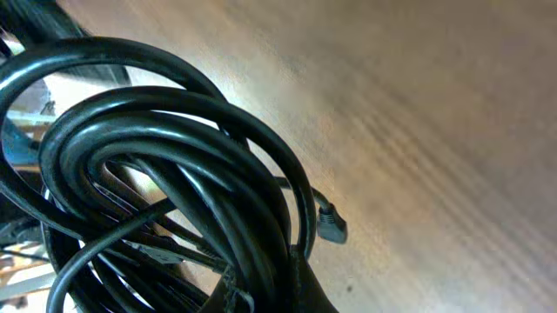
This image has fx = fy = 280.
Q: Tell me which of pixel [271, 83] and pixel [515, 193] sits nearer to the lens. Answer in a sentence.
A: The nearer one is pixel [515, 193].
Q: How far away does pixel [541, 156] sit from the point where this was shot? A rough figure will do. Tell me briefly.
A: Maybe 215mm.
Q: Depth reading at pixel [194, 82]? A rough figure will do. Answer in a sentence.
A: Pixel [194, 82] sits about 88mm away.
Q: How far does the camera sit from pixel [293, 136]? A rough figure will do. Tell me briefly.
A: Maybe 319mm.
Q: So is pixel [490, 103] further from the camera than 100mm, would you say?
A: Yes.
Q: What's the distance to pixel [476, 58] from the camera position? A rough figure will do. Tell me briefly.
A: Close to 236mm.
